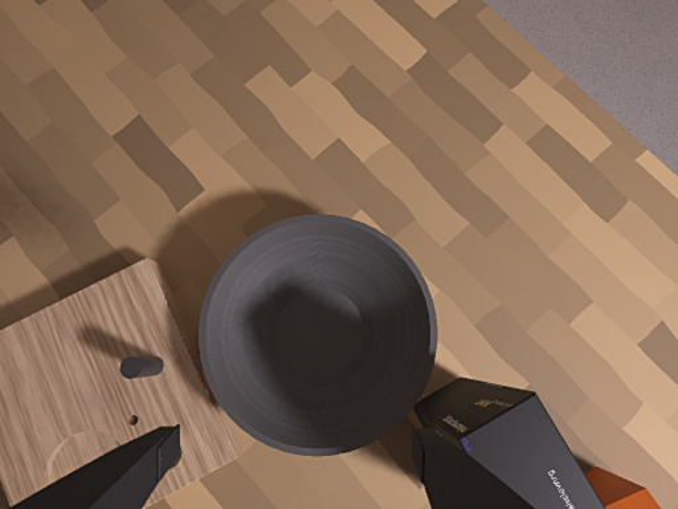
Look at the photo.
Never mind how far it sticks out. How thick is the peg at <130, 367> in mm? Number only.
11
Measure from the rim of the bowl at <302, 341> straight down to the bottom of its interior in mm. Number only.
35
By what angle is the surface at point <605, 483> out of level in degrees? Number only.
90
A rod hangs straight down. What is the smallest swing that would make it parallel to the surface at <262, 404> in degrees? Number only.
43
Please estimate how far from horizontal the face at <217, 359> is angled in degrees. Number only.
52
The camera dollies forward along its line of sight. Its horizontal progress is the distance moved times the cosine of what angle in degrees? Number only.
78
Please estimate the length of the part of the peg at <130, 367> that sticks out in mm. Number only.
30
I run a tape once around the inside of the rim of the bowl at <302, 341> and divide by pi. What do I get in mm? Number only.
119
